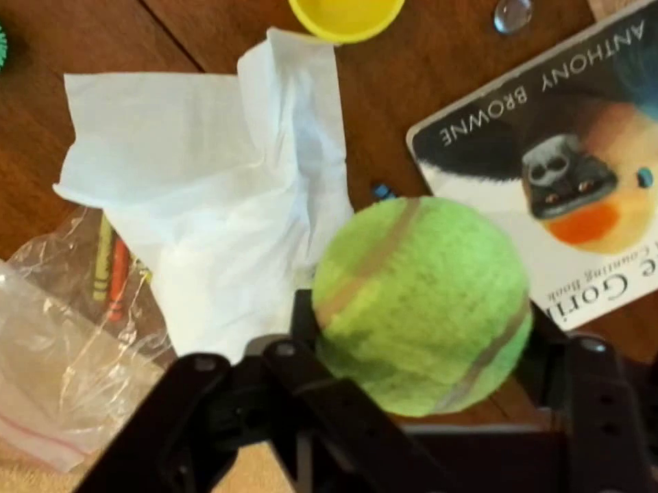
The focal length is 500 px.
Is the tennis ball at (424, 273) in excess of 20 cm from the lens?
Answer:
No.
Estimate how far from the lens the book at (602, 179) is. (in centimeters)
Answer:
31.5 cm.
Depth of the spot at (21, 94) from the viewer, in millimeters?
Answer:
270 mm.
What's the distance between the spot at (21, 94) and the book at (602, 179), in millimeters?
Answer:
341 mm.
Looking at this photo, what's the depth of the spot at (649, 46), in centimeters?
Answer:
28.5 cm.
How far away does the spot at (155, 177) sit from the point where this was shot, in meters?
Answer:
0.272 m.
